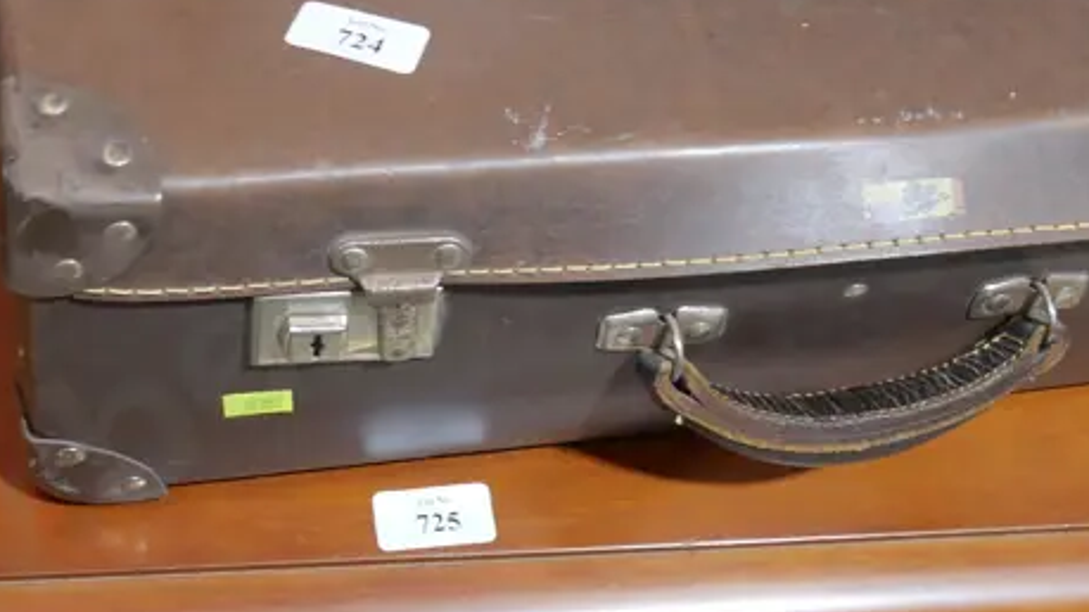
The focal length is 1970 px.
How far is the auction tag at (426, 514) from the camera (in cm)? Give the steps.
Edge pixels: (373, 524), (494, 514)
Real size ≈ 4.0 cm
Size in the image = √((494 - 373)² + (524 - 514)²) = 121 px
Depth = focal length × real size / size in the image = 1970 × 4.0 / 121 = 65.1 cm
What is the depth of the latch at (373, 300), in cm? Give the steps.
Edge pixels: (252, 304), (445, 294)
Real size ≈ 5.7 cm
Size in the image = √((445 - 252)² + (304 - 294)²) = 193 px
Depth = focal length × real size / size in the image = 1970 × 5.7 / 193 = 58.2 cm
